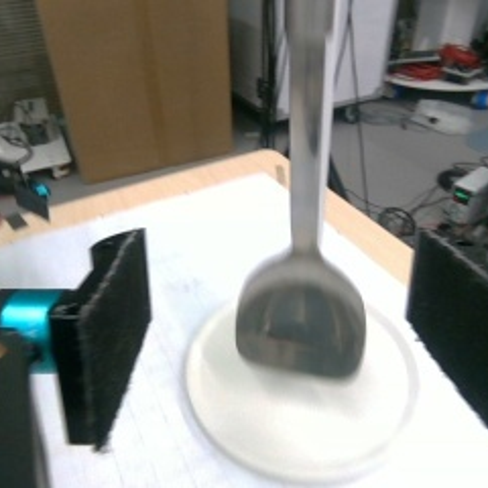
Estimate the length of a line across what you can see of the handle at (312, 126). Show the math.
True size ≈ 2.3 cm
Endpoints: (291, 126), (330, 126)
Apparent size = 330 − 291 = 39 px
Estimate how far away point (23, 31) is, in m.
2.131
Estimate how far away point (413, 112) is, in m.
2.569
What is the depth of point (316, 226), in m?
0.300
